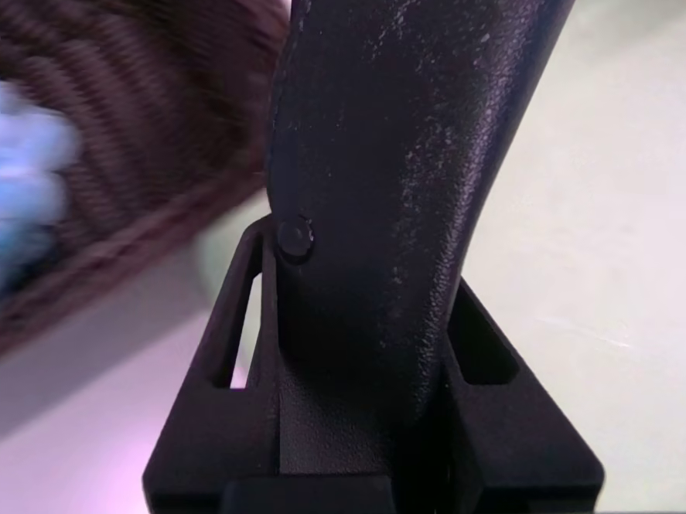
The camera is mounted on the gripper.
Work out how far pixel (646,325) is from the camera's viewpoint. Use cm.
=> roughly 28.3 centimetres
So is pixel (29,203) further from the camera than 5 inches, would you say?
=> yes
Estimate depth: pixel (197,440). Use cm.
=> roughly 7.0 centimetres
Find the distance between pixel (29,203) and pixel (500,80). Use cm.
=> roughly 20.9 centimetres
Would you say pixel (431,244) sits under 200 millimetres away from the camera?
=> yes
